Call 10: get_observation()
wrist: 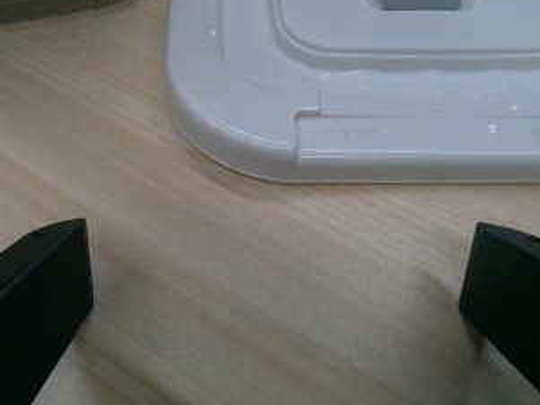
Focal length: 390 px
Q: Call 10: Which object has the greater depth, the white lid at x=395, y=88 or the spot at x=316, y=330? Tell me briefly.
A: The farther one is the white lid at x=395, y=88.
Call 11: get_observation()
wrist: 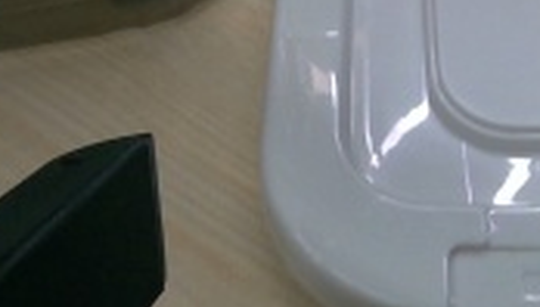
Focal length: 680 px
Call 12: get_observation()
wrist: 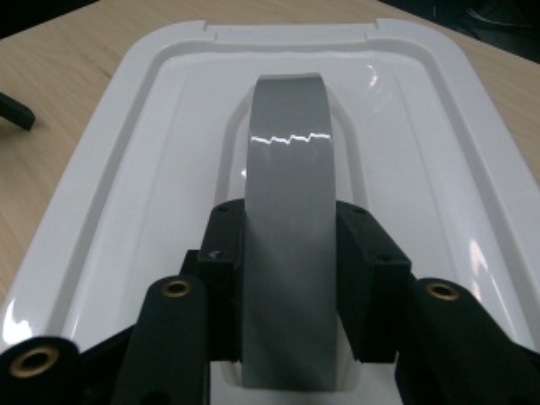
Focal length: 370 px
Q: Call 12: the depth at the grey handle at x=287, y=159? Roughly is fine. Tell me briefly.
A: Around 4in.
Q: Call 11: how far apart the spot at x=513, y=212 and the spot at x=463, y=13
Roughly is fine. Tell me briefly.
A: Best guess: 2in.
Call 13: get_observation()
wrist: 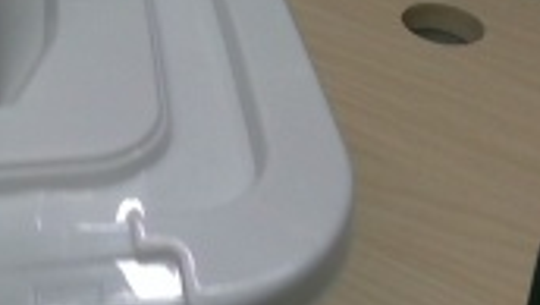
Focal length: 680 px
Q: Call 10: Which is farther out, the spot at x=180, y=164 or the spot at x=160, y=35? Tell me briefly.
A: The spot at x=160, y=35 lies farther out.
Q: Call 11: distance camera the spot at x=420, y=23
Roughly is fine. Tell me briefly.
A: It's 6in away.
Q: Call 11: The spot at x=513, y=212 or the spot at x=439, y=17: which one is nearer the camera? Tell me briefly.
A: The spot at x=513, y=212, it seems.
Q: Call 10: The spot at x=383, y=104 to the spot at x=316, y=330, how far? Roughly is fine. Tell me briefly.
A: It's about 3in.
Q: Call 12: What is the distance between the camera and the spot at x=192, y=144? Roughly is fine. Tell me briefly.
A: Approximately 8in.
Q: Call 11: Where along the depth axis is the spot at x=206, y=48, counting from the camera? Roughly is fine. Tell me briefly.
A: Its depth is about 7in.
